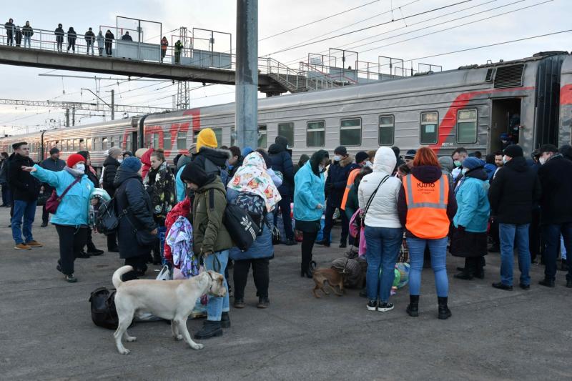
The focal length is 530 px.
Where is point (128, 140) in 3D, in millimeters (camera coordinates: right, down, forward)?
(-8051, -2556, 27062)

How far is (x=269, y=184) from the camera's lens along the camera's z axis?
576 centimetres

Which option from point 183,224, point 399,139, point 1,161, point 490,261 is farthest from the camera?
point 1,161

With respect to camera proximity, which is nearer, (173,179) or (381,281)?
(381,281)

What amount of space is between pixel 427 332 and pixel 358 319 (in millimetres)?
770

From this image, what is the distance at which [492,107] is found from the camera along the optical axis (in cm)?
1113

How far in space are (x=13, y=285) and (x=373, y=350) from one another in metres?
4.99

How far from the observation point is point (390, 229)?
5809 millimetres

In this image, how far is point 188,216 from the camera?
17.8 feet

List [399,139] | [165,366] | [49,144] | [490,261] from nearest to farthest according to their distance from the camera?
1. [165,366]
2. [490,261]
3. [399,139]
4. [49,144]

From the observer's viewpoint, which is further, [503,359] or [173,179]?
[173,179]

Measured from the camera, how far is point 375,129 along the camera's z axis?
43.9ft

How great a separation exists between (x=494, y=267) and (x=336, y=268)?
3161mm

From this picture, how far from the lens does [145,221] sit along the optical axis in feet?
22.2

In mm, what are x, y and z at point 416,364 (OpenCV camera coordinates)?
(1098, 1469, 4461)

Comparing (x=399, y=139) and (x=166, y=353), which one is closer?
(x=166, y=353)

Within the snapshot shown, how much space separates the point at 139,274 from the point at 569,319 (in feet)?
17.9

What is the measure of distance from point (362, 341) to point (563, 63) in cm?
823

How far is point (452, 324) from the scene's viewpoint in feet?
18.4

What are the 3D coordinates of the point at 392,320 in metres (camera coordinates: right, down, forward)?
(1.15, 1.40, 5.70)

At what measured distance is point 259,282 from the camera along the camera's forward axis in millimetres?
6023

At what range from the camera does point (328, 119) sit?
47.9 ft

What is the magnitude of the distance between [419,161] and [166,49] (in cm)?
2713
